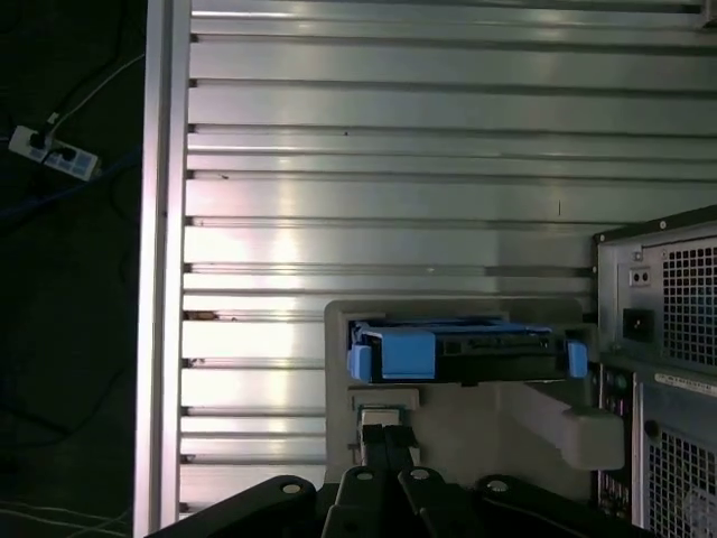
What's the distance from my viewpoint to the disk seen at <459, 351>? Roughly 22.2 centimetres.
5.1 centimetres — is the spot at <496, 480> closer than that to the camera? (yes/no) No.
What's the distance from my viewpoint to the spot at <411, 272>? Roughly 38.0 centimetres.
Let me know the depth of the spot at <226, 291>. Roughly 37.7 centimetres.
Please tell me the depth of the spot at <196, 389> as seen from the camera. Roughly 37.2 centimetres.
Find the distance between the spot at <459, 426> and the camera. Roughly 36.7 centimetres.
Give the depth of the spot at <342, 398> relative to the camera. Roughly 36.4 centimetres.
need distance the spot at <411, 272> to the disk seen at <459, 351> Roughly 16.3 centimetres.
